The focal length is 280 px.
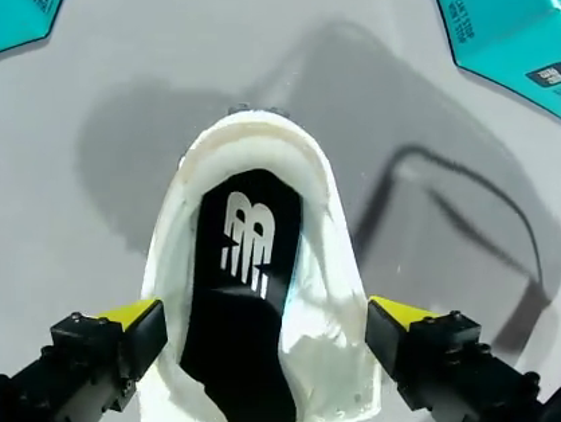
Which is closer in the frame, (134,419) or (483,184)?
(134,419)

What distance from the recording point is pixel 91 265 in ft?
0.586

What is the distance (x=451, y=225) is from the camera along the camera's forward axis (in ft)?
0.743

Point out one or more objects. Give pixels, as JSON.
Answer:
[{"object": "insole", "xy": [240, 281]}]

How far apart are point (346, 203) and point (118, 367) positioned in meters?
0.180

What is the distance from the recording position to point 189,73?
18.5cm

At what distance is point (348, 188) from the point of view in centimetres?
20.8

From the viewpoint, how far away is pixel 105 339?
0.203ft

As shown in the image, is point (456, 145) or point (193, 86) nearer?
point (193, 86)

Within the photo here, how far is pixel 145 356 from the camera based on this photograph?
8.2 cm

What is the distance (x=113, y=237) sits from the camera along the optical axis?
0.594ft

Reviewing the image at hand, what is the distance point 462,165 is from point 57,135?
0.354m

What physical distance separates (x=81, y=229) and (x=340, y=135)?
20.9cm

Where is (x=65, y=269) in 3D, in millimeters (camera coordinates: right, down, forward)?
(-169, 48, 174)

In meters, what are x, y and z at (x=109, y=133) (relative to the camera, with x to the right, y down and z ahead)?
(-0.126, -0.056, 0.177)

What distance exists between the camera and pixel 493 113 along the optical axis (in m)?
0.234

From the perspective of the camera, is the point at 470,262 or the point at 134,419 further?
the point at 470,262

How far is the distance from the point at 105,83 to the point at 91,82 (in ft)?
0.044
